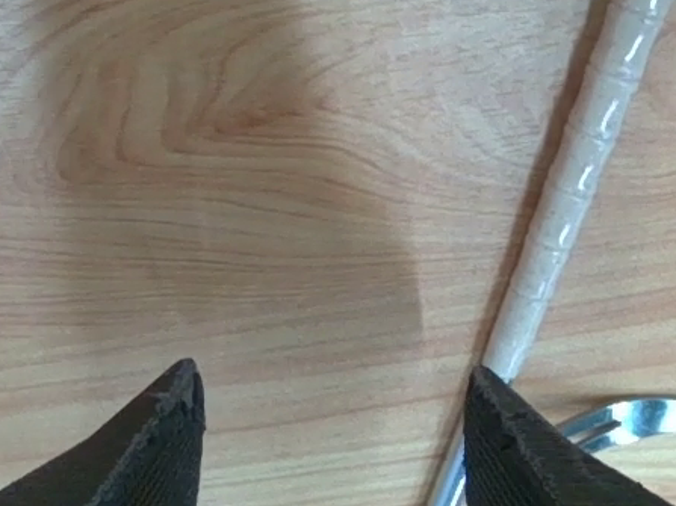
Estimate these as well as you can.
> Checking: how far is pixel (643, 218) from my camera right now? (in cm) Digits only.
16.3
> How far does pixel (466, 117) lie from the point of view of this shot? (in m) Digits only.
0.151
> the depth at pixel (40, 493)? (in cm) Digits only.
9.4
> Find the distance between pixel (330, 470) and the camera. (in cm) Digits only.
17.6
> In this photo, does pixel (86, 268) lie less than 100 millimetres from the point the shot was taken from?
no
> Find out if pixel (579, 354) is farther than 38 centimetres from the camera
no
